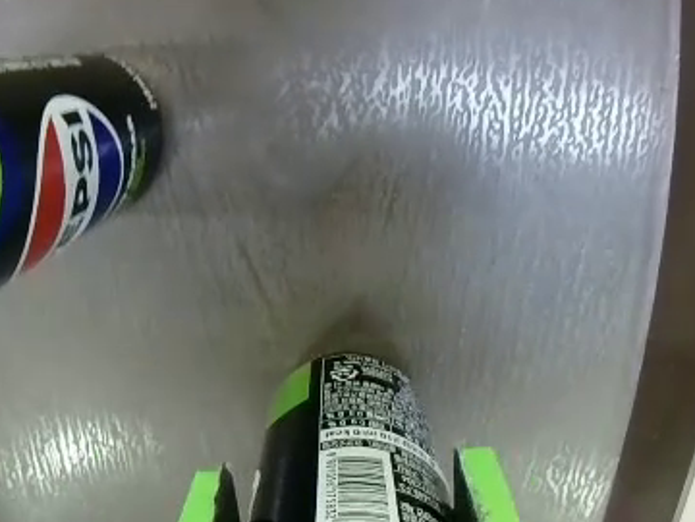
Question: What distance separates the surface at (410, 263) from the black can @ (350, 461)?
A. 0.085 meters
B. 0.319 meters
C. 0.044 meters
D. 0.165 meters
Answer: A

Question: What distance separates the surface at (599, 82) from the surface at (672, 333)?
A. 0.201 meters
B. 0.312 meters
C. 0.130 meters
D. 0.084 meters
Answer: D

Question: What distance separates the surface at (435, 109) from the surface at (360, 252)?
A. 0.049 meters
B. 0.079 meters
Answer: A

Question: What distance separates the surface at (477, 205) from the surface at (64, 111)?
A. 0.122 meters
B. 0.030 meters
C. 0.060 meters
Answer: A

